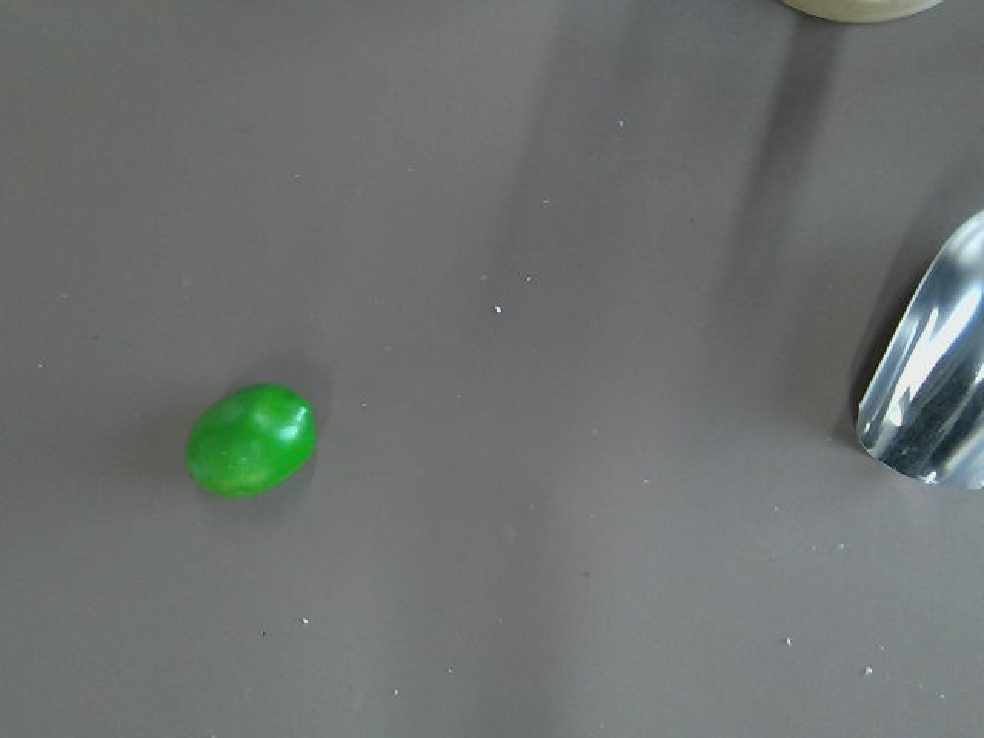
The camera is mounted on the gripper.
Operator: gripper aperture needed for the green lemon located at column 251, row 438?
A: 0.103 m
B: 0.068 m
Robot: B: 0.068 m
